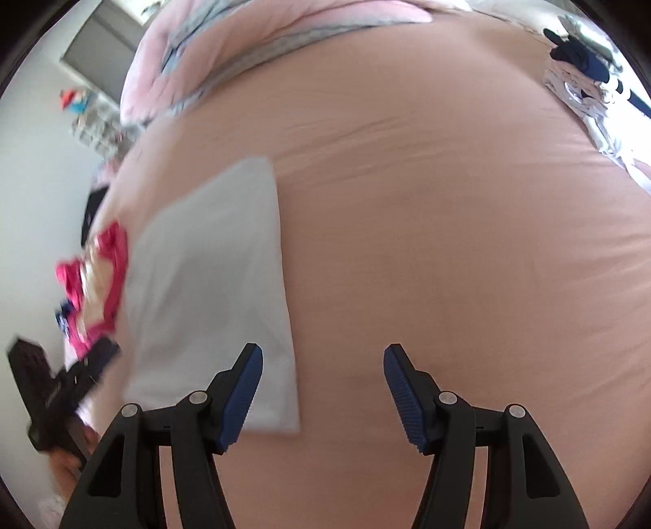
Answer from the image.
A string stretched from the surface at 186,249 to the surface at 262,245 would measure 11.3 cm.
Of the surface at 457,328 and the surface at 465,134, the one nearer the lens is the surface at 457,328.
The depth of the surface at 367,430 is 11.8 cm.
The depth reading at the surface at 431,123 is 17.3 cm.
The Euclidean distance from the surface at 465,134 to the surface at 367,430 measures 22.3 cm.
